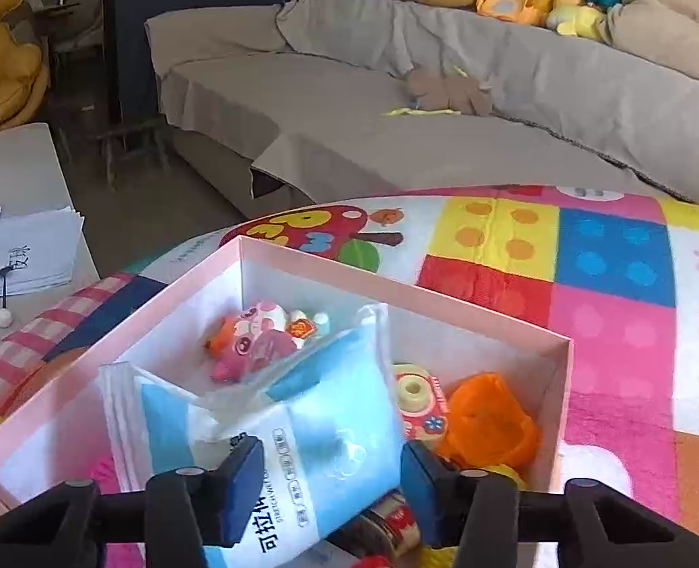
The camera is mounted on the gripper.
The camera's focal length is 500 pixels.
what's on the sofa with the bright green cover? the sofa cover is actually greyish, not bright green, and there are some soft toys on it.
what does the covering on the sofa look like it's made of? it looks like it's made of fabric.
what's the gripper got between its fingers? a blue and white packet
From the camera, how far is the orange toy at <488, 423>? 23.9 cm
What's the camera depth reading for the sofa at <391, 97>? 132.8 cm
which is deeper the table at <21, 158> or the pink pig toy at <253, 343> The table
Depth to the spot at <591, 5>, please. 111.4 cm
